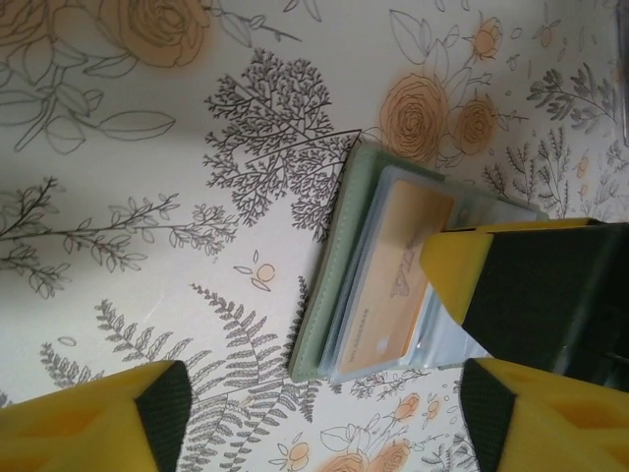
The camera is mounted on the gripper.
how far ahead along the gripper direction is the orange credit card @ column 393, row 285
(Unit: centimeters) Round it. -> 8 cm
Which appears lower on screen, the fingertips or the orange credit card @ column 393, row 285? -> the fingertips
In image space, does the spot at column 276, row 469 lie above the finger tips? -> no
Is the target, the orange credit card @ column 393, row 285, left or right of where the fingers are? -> right
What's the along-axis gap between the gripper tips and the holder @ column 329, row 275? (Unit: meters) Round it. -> 0.07 m
